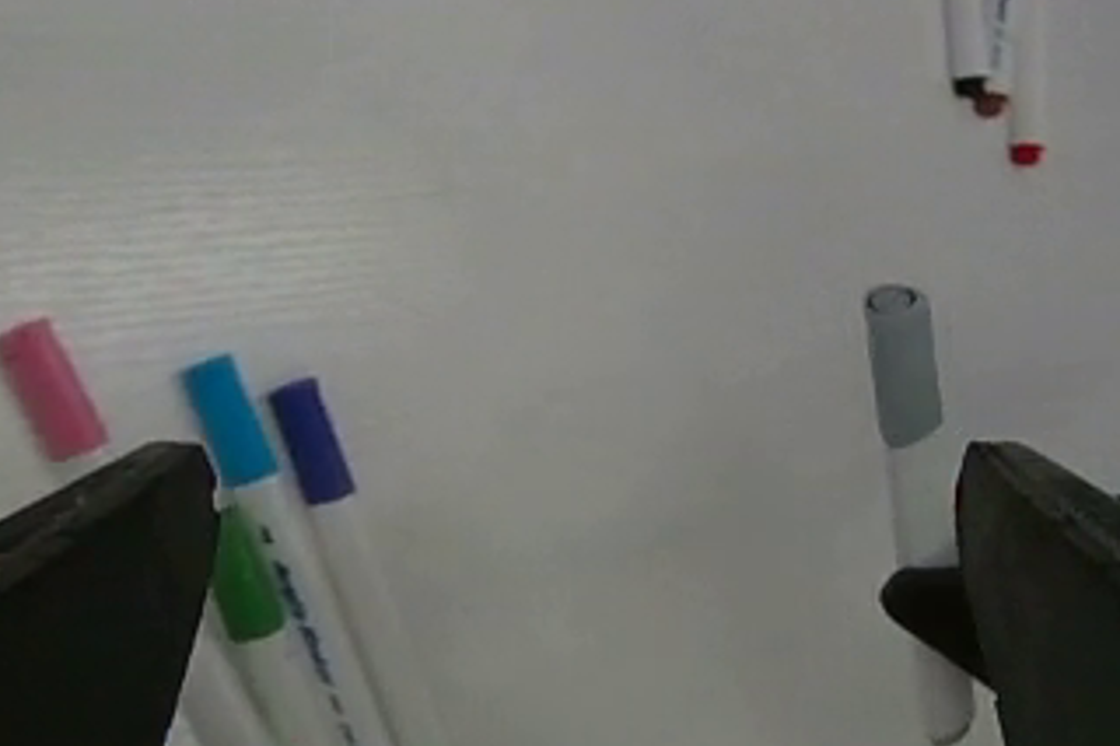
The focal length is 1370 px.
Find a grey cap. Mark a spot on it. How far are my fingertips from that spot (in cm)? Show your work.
Where the fingertips would meet: at (582, 463), depth ~ 14.9 cm
Grey cap: at (901, 337), depth ~ 26.3 cm
Ahead = object depth - fingertip depth = 26.3 - 14.9 = 11.4 cm
Right of the fingertips ~ 5.7 cm
Down from the fingertips ~ -1.2 cm
Distance = sqrt(ahead**2 + right**2 + down**2) = sqrt(11.4**2 + 5.7**2 + (-1.2)**2) = 12.8 cm
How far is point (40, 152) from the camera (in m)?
0.302
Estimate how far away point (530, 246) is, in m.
0.391
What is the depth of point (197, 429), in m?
0.320
